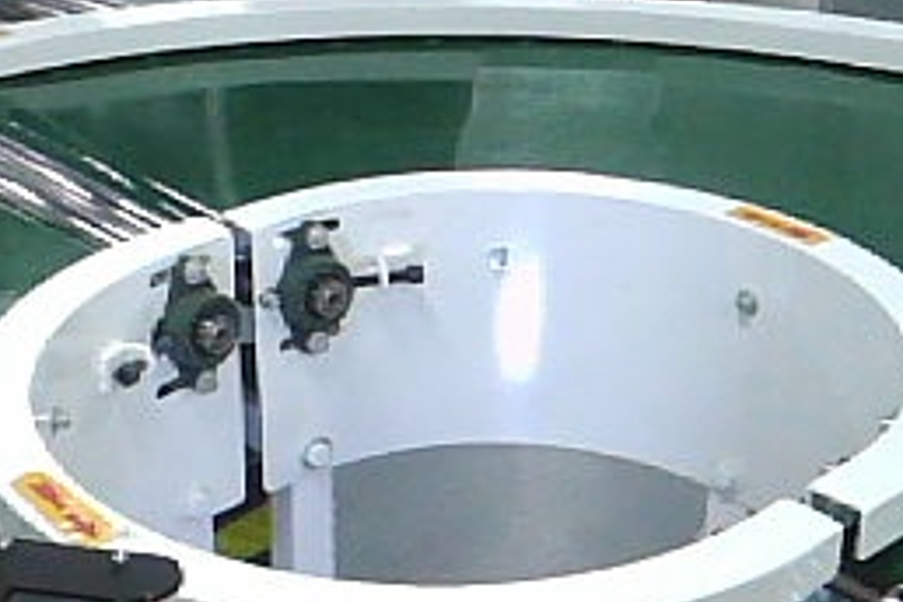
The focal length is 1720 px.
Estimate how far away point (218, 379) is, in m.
1.293
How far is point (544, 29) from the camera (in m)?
1.818
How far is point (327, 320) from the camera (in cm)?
132.9
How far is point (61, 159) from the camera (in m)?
1.544
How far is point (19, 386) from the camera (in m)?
1.045
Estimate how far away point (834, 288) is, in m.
1.211
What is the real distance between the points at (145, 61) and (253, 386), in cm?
54.1
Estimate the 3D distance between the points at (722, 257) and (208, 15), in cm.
71.9
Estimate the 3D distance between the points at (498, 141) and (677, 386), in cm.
32.9
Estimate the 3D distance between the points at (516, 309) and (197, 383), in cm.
27.3
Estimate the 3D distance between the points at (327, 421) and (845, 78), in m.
0.703
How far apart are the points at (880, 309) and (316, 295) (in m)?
0.411
